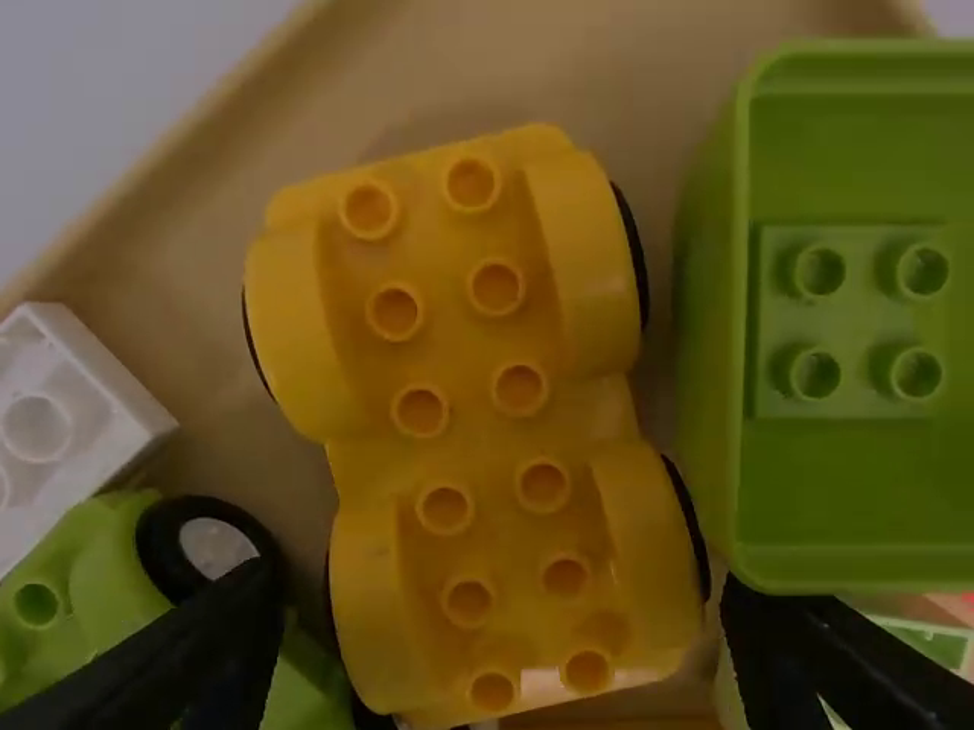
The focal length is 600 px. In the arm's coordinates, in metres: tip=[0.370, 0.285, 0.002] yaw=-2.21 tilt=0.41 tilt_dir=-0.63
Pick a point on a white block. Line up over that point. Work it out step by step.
White block: pixel (70, 418)
Where the gripper would land: (503, 586)
Gap right in the image ≈ -0.078 m
Gap up in the image ≈ 0.026 m
Image right, in the arm's axes = (cos(yaw), sin(yaw)) = (cos(-2.21), sin(-2.21)) = (-0.597, -0.803)
Image up, in the arm's axes = (-sin(yaw), cos(yaw)) = (0.803, -0.597)
Move = gap right · image right + gap up · image up = -0.078 · (-0.597, -0.803) + 0.026 · (0.803, -0.597) = (0.067, 0.047) m
New position = tip + move = (0.370, 0.285) + (0.067, 0.047) = (0.437, 0.332) m
Distance to move = √(0.067² + 0.047²) = 0.082 m
Lined up to begin with (within 0.02 m)? 0.082 ≥ 0.02, so no
